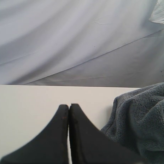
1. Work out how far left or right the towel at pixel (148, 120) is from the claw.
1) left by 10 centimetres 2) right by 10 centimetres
2) right by 10 centimetres
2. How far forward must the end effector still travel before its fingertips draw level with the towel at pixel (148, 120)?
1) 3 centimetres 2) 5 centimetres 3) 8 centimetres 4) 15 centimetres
3) 8 centimetres
